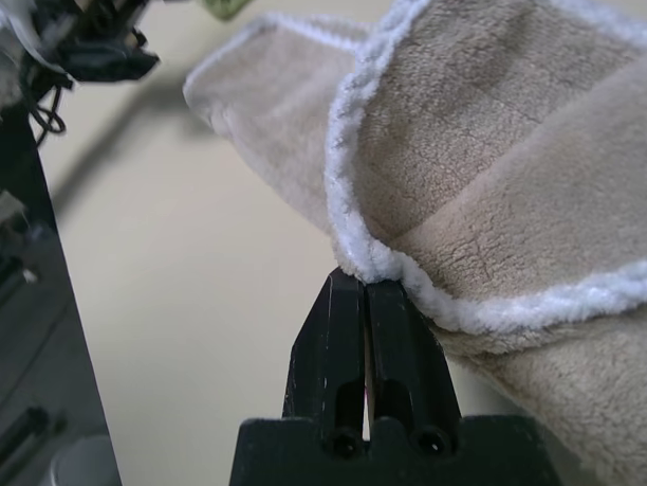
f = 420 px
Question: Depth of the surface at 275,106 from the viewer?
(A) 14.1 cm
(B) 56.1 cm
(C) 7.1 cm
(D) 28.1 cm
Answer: D

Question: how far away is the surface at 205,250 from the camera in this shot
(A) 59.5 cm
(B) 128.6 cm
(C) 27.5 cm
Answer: C

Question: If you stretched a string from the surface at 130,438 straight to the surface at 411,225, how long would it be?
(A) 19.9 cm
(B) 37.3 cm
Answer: A

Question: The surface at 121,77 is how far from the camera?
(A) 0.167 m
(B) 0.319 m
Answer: B

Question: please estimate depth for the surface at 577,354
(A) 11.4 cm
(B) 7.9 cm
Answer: A

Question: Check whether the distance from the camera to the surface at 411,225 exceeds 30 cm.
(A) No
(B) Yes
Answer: A

